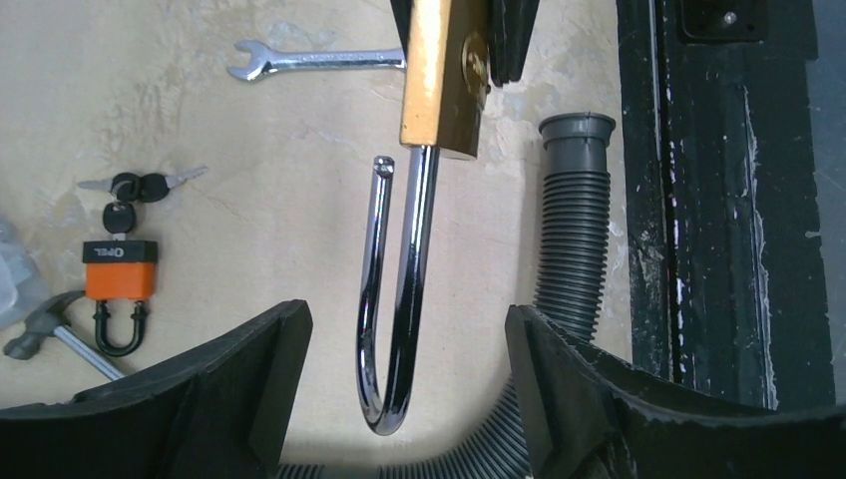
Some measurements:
### Which horizontal side of the key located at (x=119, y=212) does the robot's hand occupy in the photo?
Right.

### I'm trying to figure out the layout here. Is the shiny steel shackle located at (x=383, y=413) on the left or the right of the key in the photo?
Right.

### Can you tell whether the shiny steel shackle is farther from the camera or closer to it than the key?
Closer.

### As the frame is displayed, does the key sit down or up from the shiny steel shackle?
Up.

